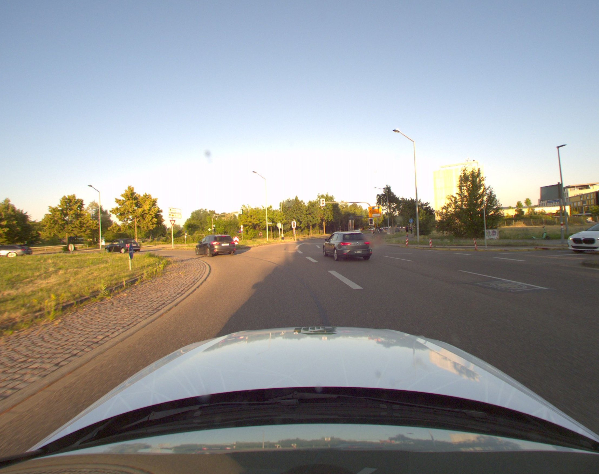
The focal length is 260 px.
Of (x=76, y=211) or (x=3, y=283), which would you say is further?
(x=76, y=211)

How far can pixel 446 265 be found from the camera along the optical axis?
9646 millimetres

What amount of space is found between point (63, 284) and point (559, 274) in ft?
45.4

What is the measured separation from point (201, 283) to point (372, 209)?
30.2 metres

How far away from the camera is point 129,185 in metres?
46.5

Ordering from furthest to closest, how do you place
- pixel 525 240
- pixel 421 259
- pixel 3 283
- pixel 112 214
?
pixel 112 214
pixel 525 240
pixel 421 259
pixel 3 283

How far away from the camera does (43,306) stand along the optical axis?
202 inches

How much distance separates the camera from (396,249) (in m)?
18.6

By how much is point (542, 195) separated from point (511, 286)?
20.0 meters

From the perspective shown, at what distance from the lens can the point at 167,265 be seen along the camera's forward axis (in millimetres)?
12140

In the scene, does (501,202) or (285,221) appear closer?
(501,202)

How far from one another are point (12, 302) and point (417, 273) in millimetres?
9866

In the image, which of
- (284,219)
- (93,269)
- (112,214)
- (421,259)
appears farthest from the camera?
(284,219)

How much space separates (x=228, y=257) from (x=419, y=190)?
58.3ft

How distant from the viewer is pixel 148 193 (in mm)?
47064

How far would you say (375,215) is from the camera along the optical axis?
3465 centimetres

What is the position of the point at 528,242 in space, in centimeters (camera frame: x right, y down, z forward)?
(1680, 37, 1839)

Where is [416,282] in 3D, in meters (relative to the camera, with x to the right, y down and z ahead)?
(3.19, 1.21, 7.00)

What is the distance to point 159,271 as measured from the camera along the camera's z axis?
993 centimetres

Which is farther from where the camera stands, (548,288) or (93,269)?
(93,269)

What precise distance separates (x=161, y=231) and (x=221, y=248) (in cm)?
6931

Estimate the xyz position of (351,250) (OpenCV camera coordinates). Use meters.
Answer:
(2.35, 0.59, 11.65)

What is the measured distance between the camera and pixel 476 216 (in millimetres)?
25987
